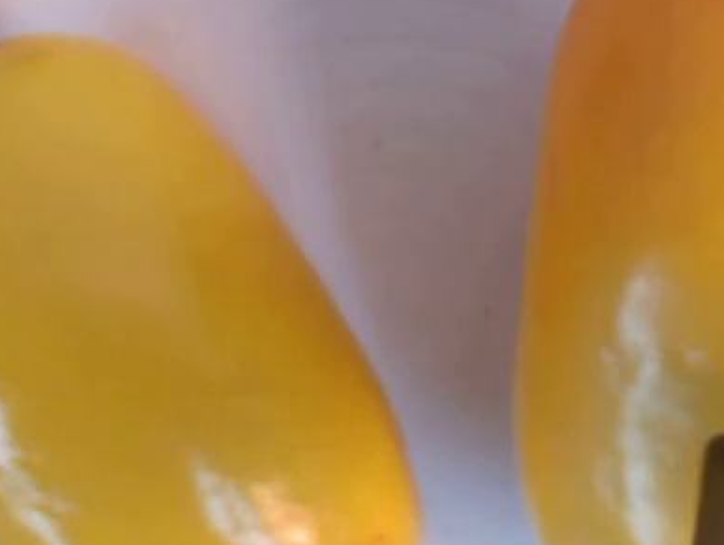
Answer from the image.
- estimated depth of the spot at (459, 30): 0.184 m
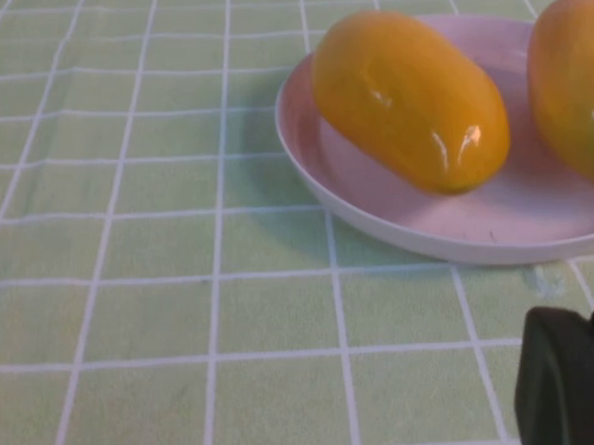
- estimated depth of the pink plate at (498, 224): 0.310 m
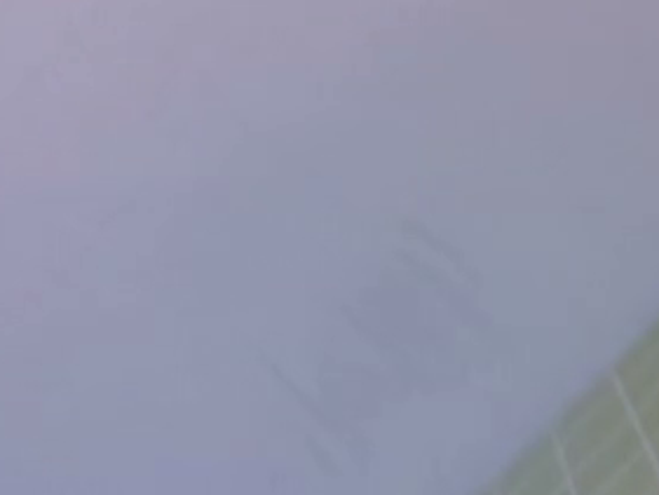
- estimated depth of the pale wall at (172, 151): 0.641 m
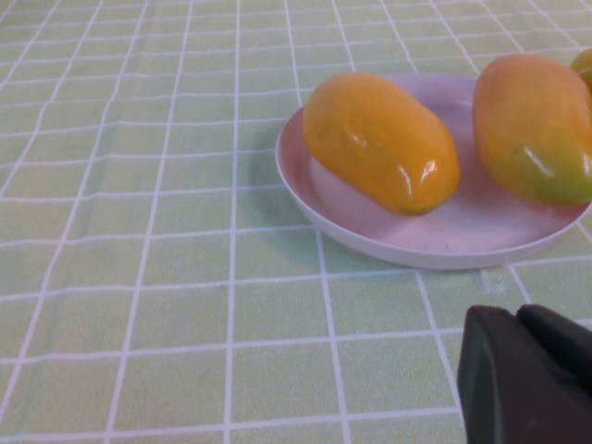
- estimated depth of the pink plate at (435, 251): 0.303 m
